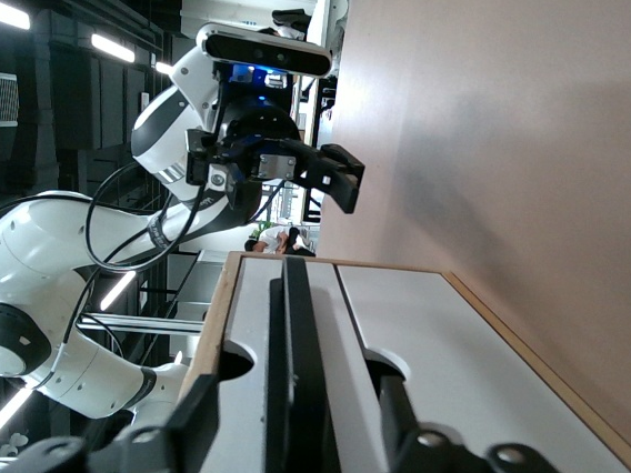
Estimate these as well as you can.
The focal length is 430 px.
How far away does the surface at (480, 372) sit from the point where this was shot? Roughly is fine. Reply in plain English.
The camera is separated from the surface at (480, 372) by 0.22 metres.

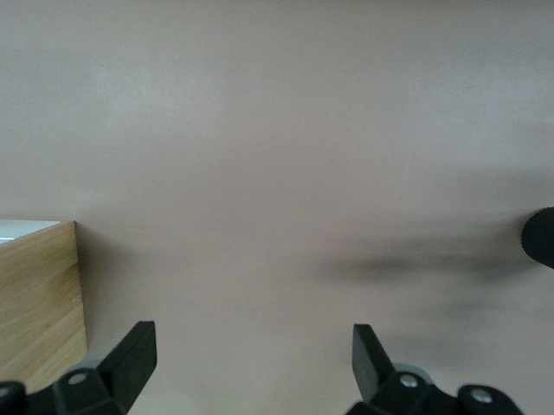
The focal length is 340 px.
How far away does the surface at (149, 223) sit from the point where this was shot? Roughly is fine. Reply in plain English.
The camera is separated from the surface at (149, 223) by 0.56 metres.

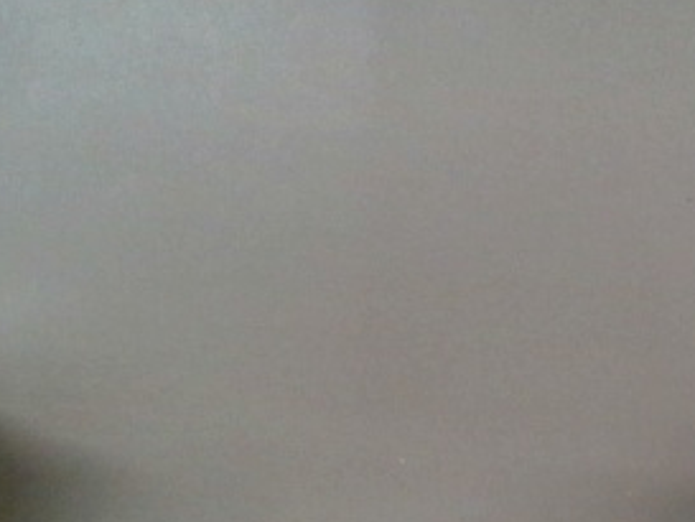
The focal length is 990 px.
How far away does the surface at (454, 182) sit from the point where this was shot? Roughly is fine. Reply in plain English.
The camera is separated from the surface at (454, 182) by 0.54 metres.

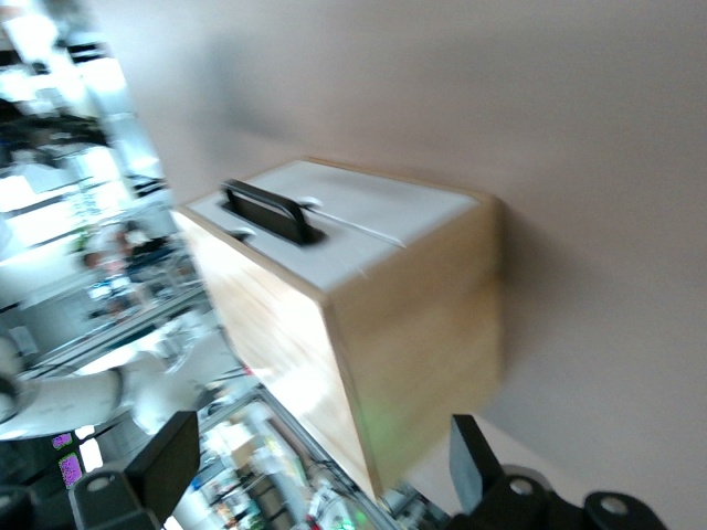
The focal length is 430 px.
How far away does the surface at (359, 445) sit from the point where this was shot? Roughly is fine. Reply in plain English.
The camera is separated from the surface at (359, 445) by 0.38 metres.

